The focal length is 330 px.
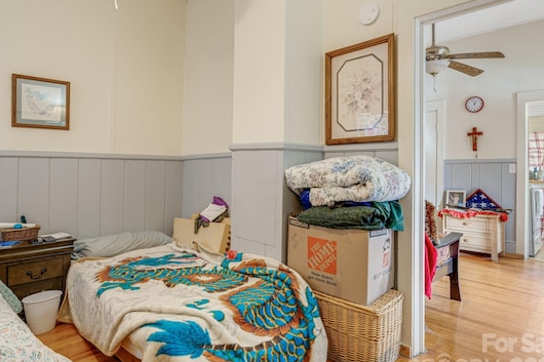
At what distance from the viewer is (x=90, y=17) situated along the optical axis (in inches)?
114

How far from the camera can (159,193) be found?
3.41 metres

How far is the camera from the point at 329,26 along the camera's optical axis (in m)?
2.35

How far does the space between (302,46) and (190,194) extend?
6.39ft

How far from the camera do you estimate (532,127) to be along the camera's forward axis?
20.8 feet

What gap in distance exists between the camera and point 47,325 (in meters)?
2.23

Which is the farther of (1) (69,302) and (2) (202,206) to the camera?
(2) (202,206)

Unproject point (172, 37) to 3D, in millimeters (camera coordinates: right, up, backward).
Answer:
(-1054, 1526, -3455)

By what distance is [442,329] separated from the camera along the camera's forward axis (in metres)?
2.35

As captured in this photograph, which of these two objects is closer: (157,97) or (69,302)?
(69,302)

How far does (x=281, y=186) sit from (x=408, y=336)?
115 centimetres

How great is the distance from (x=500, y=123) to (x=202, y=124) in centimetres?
396

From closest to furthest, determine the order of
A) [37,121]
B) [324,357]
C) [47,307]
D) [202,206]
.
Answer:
[324,357] → [47,307] → [37,121] → [202,206]

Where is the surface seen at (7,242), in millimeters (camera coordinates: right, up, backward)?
(-1879, -437, -2296)

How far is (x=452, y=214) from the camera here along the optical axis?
179 inches

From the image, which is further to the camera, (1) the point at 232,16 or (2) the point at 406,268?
(1) the point at 232,16

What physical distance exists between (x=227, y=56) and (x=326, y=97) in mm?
1183

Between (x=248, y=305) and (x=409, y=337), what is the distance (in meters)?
1.02

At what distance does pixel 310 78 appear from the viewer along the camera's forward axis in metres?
2.32

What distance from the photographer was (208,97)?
324cm

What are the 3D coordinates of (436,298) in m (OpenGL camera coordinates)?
(1.41, -1.01, -2.93)

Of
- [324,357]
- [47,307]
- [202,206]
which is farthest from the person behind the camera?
[202,206]

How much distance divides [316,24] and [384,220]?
1.45m
